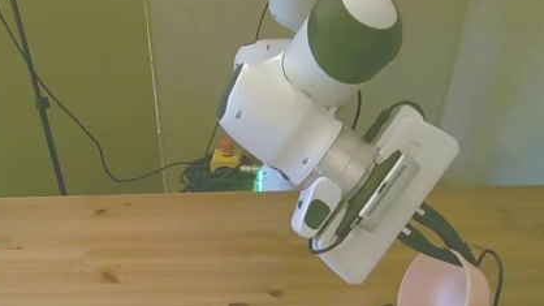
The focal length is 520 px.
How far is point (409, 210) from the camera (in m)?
0.576
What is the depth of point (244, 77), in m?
0.553
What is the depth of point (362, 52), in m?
0.506
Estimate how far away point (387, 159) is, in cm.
57.1
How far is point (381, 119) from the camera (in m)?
0.580
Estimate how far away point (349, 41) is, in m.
0.502
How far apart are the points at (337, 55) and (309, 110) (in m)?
0.065
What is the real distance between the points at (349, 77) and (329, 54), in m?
0.035
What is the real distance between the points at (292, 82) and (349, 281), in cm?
23.4
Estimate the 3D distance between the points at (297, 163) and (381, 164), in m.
0.097
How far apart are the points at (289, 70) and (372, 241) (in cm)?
21.3
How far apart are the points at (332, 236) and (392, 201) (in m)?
0.077
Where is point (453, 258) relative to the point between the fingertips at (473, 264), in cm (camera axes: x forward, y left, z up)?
-1.1, 2.8, 0.8
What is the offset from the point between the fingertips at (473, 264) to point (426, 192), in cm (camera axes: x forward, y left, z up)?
-2.5, 6.4, 8.3
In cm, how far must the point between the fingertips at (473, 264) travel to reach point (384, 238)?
11.5
